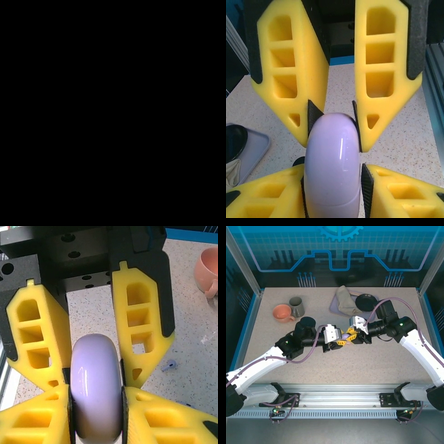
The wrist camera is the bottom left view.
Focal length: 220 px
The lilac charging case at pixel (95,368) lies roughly 0.7 in from the fingertips.
